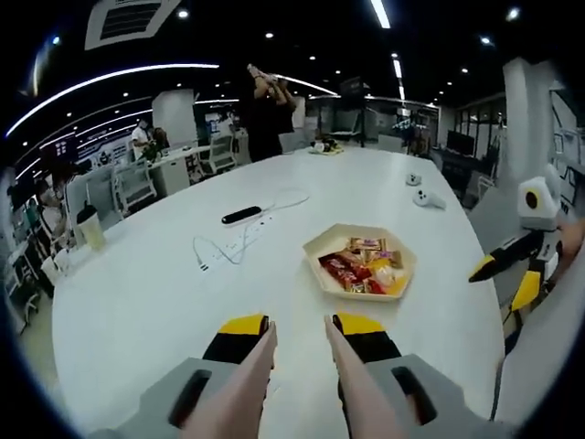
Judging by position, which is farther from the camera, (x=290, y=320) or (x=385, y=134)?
(x=385, y=134)

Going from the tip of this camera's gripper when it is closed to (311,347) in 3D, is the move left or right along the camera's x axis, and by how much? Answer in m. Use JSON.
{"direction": "right", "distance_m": 0.021}

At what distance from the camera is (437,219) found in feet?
1.618

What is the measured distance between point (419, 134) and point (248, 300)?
5.478 meters

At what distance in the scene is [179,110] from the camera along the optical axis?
398.7 cm

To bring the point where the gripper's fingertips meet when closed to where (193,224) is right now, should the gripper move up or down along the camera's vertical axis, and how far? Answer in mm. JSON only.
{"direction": "up", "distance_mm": 51}

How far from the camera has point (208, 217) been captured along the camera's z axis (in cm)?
54.5

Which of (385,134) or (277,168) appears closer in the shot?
(277,168)

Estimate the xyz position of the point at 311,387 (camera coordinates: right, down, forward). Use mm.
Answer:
(16, 189, 166)

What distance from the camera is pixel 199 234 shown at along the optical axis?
461 mm

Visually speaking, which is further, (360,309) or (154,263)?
(154,263)

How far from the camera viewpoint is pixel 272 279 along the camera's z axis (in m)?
0.329

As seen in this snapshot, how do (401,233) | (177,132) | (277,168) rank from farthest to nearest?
1. (177,132)
2. (277,168)
3. (401,233)

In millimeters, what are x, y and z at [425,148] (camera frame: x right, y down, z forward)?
(3390, -2008, 4006)

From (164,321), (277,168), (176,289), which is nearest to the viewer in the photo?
(164,321)

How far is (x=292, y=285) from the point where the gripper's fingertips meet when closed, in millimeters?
198

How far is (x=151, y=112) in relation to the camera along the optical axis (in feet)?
11.586

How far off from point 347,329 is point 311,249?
28.6 cm

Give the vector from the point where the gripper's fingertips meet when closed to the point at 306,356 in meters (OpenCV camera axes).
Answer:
(0.015, 0.116, 0.080)

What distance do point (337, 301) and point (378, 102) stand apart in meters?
5.871

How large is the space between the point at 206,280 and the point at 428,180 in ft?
3.516

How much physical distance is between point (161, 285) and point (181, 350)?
160 mm

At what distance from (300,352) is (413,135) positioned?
17.860 ft

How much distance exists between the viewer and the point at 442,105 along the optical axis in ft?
11.860

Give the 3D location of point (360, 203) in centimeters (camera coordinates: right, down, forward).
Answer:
(20.2, -6.7, 59.2)

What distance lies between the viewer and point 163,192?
85.63 inches

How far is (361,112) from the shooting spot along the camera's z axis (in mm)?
1753
